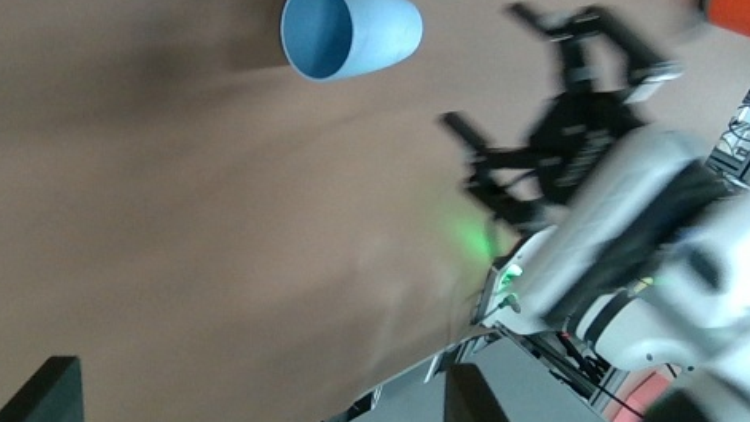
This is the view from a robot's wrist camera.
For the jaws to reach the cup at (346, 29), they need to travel 2 in to the right, 5 in up and 13 in forward.
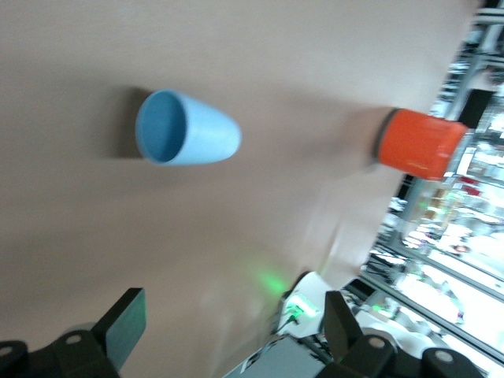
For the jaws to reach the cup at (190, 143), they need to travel 2 in to the left, 4 in up and 6 in forward.
